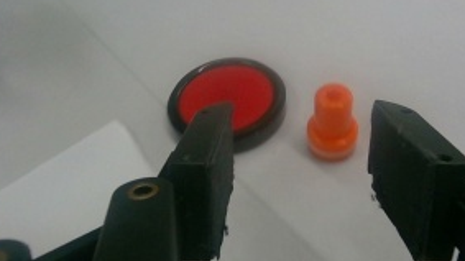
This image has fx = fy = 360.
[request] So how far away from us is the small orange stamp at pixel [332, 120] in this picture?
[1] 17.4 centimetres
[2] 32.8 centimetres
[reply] [1] 17.4 centimetres
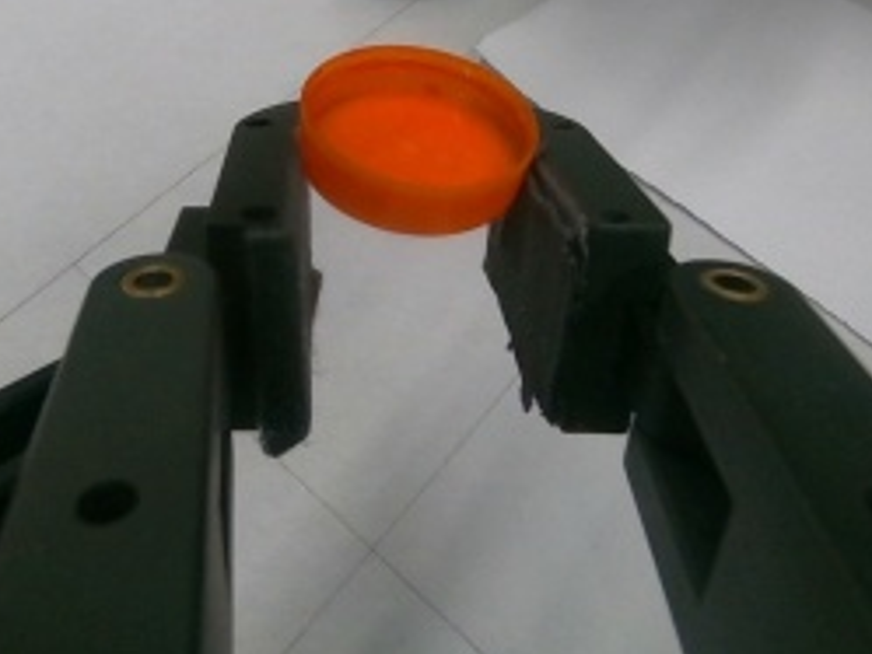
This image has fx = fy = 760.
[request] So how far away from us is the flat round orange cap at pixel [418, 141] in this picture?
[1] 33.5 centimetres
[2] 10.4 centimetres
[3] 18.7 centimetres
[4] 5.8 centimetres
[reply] [2] 10.4 centimetres
